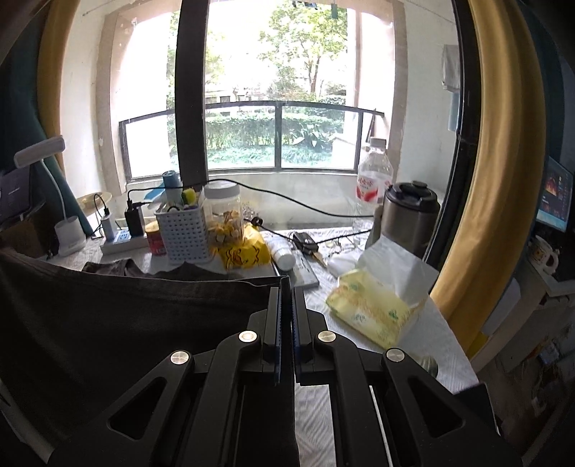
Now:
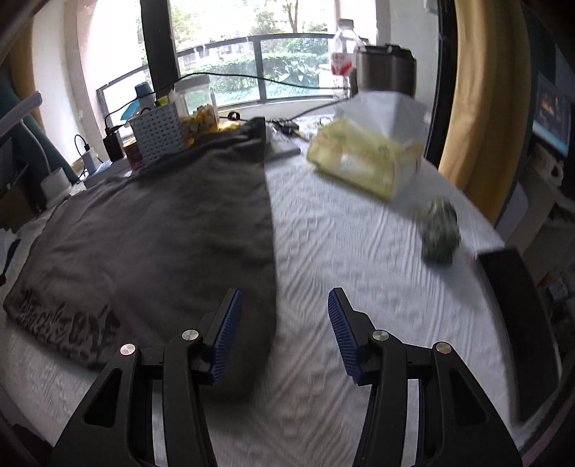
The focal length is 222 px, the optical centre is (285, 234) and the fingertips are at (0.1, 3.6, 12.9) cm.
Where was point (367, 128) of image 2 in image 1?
[383, 284]
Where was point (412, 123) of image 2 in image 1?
[422, 284]
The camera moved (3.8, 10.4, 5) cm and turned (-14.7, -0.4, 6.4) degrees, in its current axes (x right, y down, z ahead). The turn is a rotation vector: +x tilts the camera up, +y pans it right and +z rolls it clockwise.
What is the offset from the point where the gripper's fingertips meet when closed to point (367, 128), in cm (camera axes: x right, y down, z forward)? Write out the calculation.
In image 1: (383, 284)
Lens distortion: too large to triangulate
Estimated depth ≈ 21.6 cm
Right of the camera ≈ 9.3 cm
Down from the camera ≈ -11.9 cm
From the fingertips = (right, down, depth) - fingertips = (9.3, -11.9, 21.6) - (0.1, 3.6, 12.9) = (9.2, -15.5, 8.7) cm
Would the fingertips close on that exact spot? no
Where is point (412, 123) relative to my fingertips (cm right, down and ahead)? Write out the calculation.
In image 1: (422, 284)
Lens distortion: too large to triangulate
Estimated depth ≈ 18.6 cm
Right of the camera ≈ 13.6 cm
Down from the camera ≈ -11.9 cm
From the fingertips = (right, down, depth) - fingertips = (13.6, -11.9, 18.6) - (0.1, 3.6, 12.9) = (13.5, -15.5, 5.7) cm
Would the fingertips close on that exact spot? no
